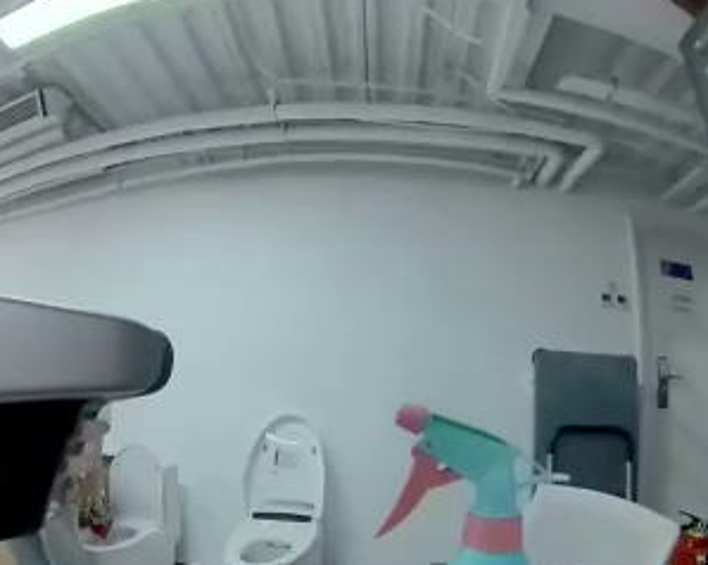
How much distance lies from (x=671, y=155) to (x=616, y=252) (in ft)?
2.409

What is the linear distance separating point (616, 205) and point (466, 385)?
1651 mm

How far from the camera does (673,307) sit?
72.22 inches

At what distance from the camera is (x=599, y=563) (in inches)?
16.71

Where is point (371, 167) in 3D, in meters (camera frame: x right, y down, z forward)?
(0.100, -0.723, 2.338)

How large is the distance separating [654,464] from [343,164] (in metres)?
2.692

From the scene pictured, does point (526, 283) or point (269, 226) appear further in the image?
point (269, 226)

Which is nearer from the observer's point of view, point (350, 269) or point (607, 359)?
point (607, 359)

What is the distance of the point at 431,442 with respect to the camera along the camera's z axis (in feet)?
0.513

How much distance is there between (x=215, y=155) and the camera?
2.419 meters

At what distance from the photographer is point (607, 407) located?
150.0cm

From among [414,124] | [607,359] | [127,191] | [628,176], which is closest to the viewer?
[607,359]

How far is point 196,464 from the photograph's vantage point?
180.4 centimetres

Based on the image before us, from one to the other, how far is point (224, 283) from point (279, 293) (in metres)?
0.349

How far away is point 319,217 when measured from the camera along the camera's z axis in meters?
2.249

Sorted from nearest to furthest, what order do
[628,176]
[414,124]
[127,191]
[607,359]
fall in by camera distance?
[607,359]
[414,124]
[628,176]
[127,191]

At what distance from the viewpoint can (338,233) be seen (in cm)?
219.6

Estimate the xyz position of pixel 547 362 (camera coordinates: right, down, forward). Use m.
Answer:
(0.976, 0.361, 1.624)

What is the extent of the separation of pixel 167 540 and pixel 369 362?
147.2 centimetres

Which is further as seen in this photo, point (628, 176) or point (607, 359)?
point (628, 176)

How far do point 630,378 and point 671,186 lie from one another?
1593 millimetres

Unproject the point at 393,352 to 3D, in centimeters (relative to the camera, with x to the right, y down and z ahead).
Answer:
(20.8, 37.1, 191.4)

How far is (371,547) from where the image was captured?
1.560 m
